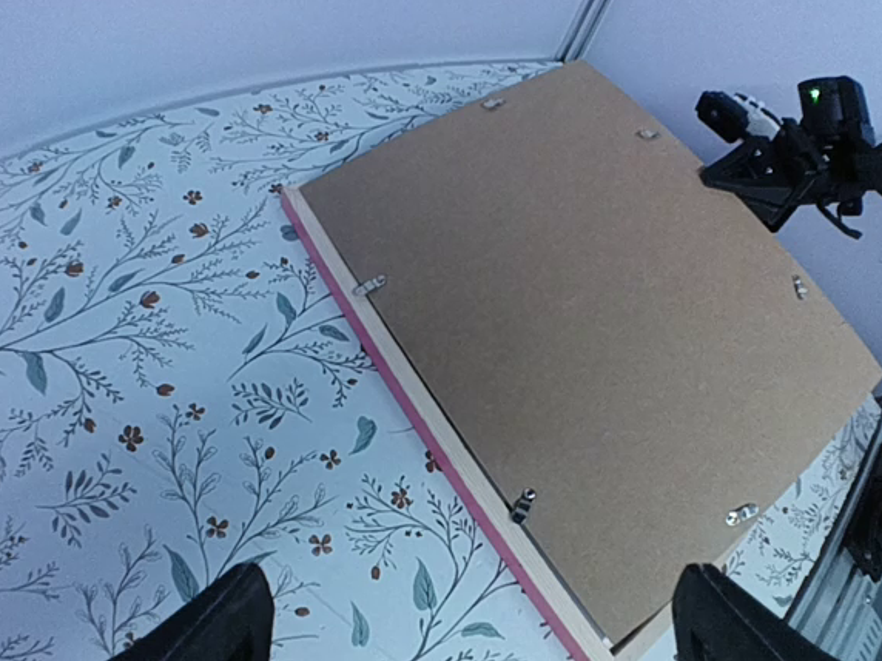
measured fingertip distance to the brown board at column 597, row 313: 28.4 centimetres
